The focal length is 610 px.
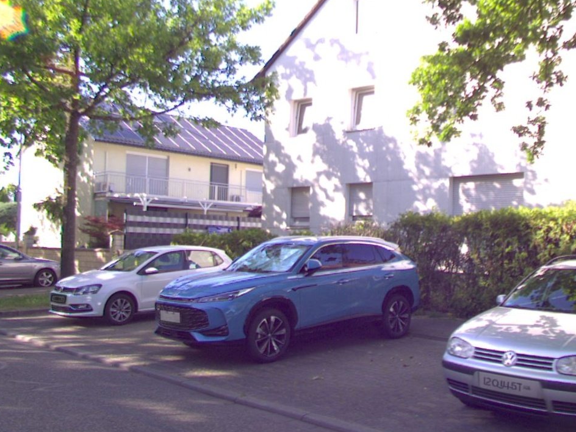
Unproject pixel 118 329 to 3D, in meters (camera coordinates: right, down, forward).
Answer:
(-3.11, 2.05, 11.61)

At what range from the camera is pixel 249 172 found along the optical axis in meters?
36.9

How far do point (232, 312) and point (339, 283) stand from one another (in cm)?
189

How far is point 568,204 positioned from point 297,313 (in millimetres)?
5552

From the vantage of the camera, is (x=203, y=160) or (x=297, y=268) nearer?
(x=297, y=268)

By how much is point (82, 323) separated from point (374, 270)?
611cm

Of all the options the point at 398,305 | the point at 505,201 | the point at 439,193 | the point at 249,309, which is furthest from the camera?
the point at 439,193

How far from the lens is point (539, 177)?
13.5 metres

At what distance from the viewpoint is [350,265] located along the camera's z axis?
9.31m

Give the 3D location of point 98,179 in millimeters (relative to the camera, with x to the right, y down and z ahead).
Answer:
(-9081, -1739, 30505)

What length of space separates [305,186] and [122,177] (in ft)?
50.1

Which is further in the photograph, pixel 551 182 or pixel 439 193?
pixel 439 193

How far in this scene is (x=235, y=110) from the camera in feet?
51.2

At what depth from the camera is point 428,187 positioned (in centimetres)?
1561

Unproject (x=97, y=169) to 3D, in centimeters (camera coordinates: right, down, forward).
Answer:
(-910, -220, 3055)

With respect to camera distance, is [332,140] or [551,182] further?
[332,140]

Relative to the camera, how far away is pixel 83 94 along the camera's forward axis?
46.5 ft

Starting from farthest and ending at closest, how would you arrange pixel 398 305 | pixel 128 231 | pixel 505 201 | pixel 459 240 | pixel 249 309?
pixel 128 231, pixel 505 201, pixel 459 240, pixel 398 305, pixel 249 309

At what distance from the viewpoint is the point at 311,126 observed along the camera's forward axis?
61.3 feet

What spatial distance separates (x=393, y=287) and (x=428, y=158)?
6.76m

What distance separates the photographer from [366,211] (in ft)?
56.8

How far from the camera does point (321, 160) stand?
18.5 m

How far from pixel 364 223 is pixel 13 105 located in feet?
32.0
